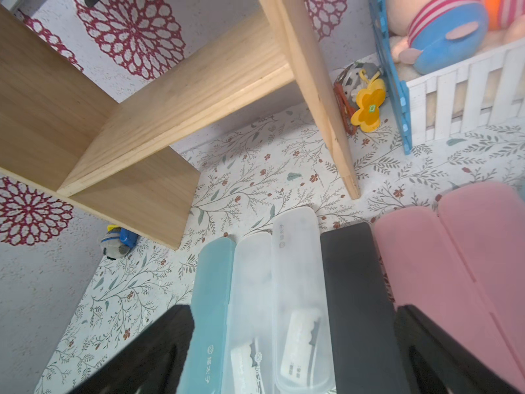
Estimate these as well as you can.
Query: Identify the one nearer the gripper fingertips: the light blue case @ (200, 378) or the yellow flower toy @ (371, 96).
Result: light blue case
